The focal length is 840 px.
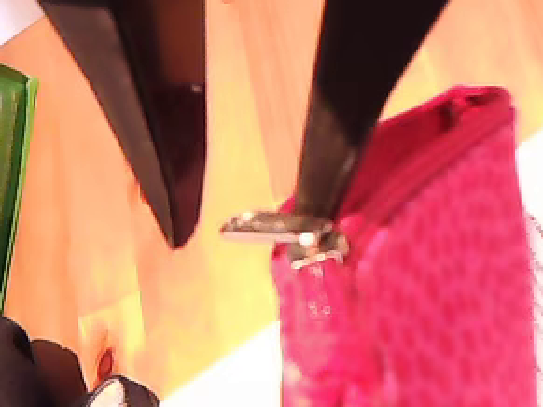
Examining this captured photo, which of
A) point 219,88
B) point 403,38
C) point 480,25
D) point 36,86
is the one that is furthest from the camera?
point 36,86

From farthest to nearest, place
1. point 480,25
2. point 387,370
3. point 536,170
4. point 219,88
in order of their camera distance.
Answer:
point 219,88 → point 480,25 → point 536,170 → point 387,370

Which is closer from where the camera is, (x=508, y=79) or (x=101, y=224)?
(x=508, y=79)

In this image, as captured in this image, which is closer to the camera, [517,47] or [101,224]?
[517,47]

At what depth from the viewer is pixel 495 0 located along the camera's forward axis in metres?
0.40

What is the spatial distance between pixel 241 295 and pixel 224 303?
11 millimetres

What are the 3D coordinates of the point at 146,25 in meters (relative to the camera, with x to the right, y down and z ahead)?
(-0.021, -0.030, 0.148)

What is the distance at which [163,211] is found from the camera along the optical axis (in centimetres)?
16.4

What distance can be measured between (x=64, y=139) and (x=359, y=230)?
16.70 inches

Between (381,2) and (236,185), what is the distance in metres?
0.33

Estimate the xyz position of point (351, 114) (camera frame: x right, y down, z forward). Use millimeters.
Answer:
(13, -14, 138)

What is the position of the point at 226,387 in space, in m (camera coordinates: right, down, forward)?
(-0.022, 0.091, 0.413)

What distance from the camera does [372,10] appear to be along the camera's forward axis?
12.5 centimetres

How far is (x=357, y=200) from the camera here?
152 mm

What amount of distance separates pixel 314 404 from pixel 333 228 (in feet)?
0.14

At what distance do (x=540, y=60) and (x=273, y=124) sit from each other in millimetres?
137

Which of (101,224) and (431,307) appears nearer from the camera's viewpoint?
(431,307)

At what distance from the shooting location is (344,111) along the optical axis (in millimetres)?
138

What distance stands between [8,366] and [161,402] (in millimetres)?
79

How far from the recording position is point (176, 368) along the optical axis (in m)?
0.43

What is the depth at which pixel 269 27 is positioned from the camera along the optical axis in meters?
0.47

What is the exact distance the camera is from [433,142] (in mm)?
170

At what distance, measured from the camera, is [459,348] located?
0.16 m
